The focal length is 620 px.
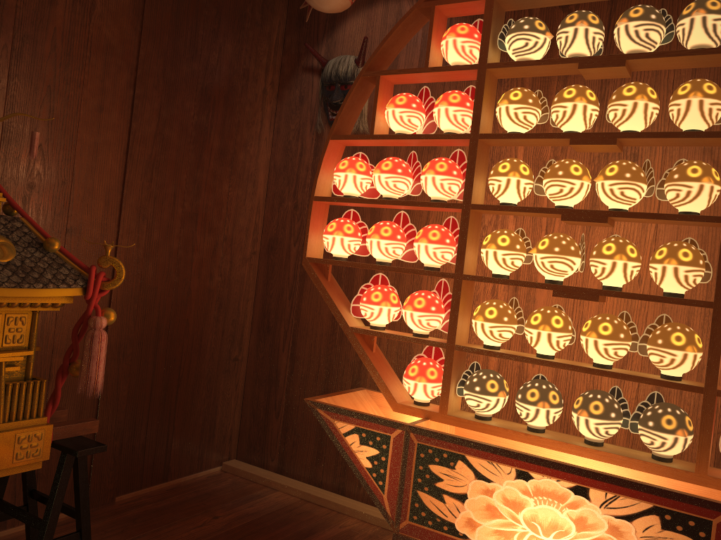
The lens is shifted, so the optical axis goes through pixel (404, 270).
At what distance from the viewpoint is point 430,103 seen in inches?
84.1

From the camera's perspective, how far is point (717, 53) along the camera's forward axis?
63.8 inches

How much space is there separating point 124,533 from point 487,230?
180 centimetres

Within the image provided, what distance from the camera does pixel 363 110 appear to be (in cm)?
288

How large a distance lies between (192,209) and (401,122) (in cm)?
117

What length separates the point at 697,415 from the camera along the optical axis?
7.07 ft

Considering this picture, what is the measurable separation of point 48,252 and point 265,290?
56.5 inches

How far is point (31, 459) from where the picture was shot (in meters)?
1.72

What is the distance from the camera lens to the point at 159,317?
2.66 metres

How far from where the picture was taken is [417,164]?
7.04 feet

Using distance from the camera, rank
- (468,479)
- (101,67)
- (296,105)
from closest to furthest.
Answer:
(468,479) → (101,67) → (296,105)

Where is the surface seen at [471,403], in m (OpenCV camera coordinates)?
(0.20, 0.41, 1.89)

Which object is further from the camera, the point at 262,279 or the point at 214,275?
the point at 262,279

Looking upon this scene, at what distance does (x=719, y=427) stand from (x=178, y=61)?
252 cm

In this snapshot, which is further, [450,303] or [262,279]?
[262,279]

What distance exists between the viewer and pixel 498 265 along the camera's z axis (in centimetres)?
188

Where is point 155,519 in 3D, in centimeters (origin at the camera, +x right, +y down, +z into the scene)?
(-97, 98, 243)

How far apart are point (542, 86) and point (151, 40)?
5.16 ft

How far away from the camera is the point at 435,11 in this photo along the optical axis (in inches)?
80.3

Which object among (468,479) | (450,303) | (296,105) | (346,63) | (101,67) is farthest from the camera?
(296,105)

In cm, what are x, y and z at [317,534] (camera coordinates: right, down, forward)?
(-34, 105, 246)

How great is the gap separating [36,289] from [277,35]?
1.95 meters

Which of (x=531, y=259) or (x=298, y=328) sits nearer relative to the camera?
(x=531, y=259)
